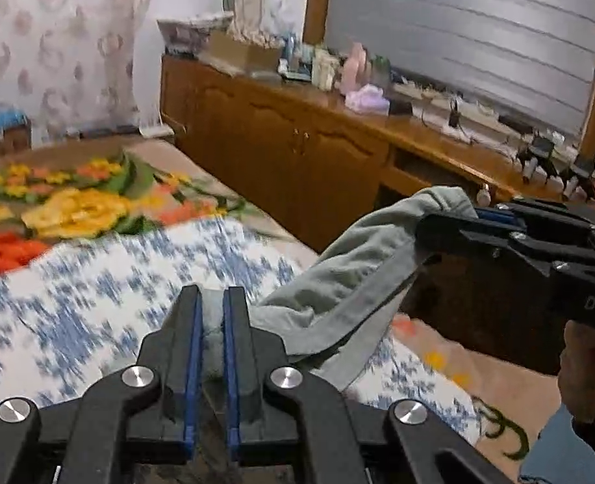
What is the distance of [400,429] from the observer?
6.8cm

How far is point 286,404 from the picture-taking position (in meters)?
0.075

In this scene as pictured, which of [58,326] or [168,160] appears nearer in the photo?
[58,326]

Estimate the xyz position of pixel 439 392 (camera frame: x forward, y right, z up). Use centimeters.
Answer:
(37.3, 15.0, -15.3)

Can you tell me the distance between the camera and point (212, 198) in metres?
1.195

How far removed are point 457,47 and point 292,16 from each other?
0.863m

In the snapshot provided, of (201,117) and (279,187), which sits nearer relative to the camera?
(279,187)

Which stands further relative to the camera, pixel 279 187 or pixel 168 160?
pixel 279 187

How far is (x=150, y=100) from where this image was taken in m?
2.065

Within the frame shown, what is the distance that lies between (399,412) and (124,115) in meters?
2.234

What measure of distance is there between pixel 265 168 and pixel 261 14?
87.5cm

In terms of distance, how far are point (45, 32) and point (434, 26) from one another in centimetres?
180.4

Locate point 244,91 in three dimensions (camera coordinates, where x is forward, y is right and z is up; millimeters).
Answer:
(1702, -223, 672)

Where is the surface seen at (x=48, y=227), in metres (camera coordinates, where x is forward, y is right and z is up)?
(0.870, -0.620, 0.026)

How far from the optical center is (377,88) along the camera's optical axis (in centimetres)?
150.5

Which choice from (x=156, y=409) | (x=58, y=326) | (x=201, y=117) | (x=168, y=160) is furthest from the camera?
(x=201, y=117)

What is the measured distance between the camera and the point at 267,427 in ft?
0.231

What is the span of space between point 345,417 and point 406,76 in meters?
1.800

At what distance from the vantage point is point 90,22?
1.577 meters

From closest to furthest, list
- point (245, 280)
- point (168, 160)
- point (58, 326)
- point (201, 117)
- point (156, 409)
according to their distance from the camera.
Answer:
1. point (156, 409)
2. point (58, 326)
3. point (245, 280)
4. point (168, 160)
5. point (201, 117)

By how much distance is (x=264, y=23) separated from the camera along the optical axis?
1893 mm

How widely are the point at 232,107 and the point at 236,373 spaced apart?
6.016 feet

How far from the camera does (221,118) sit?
183.8 centimetres
